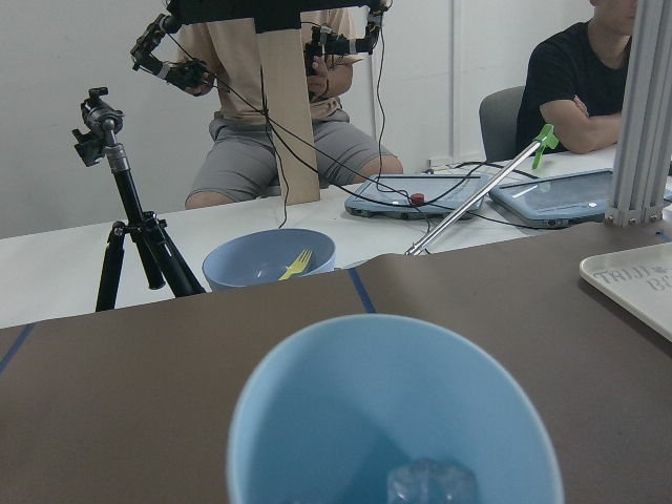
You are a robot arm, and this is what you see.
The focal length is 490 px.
Measured from the camera, point 482,457 is 18.1 centimeters away.
Point 29,374 sits 49.7 centimeters from the camera.
The distance separating point 585,428 and point 29,374 is roughly 51.6 centimeters.
Measured from the camera, point 563,265 is 58.4 centimeters away.
Point 585,428 has a depth from the camera of 36.2 centimeters.
